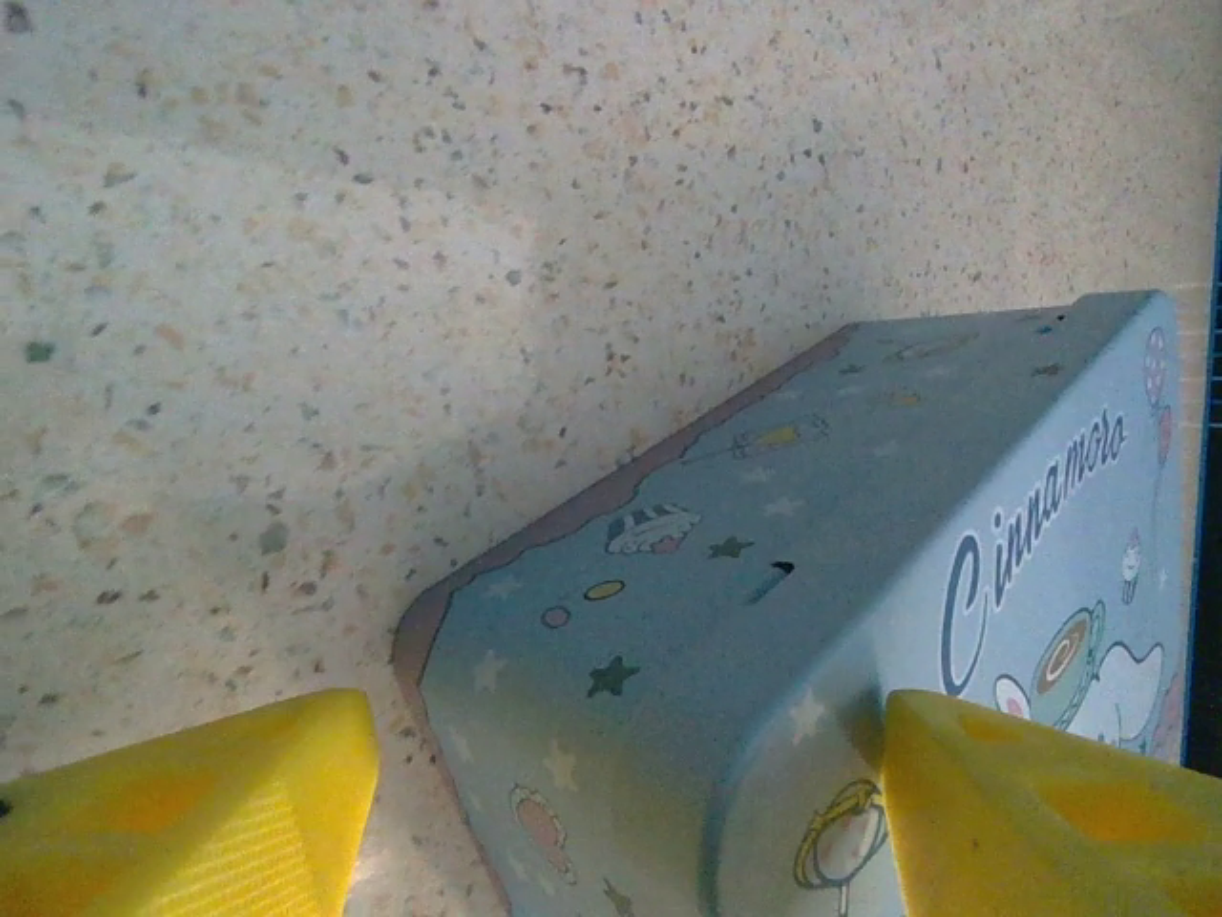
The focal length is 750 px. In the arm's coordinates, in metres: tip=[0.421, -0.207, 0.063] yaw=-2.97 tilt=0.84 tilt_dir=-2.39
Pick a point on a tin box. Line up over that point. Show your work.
Tin box: pixel (764, 631)
Going straight down, the gripper lands at: (620, 730)
Gap right in the picture: about 0.012 m
Gap up in the picture: about 0.013 m
Picture right, in the arm's axes = (cos(yaw), sin(yaw)) = (cos(-2.97), sin(-2.97)) = (-0.985, -0.171)
Picture up, in the arm's axes = (-sin(yaw), cos(yaw)) = (0.171, -0.985)
Move = gap right * picture right + gap up * picture up = 0.012 * (-0.985, -0.171) + 0.013 * (0.171, -0.985) = (-0.010, -0.015) m
Target = tip + move = (0.421, -0.207) + (-0.010, -0.015) = (0.411, -0.222) m
Length of the move = sqrt((-0.010)^2 + (-0.015)^2) = 0.018 m
Lined up before moving (within 0.02 m)? 0.018 < 0.02, so yes
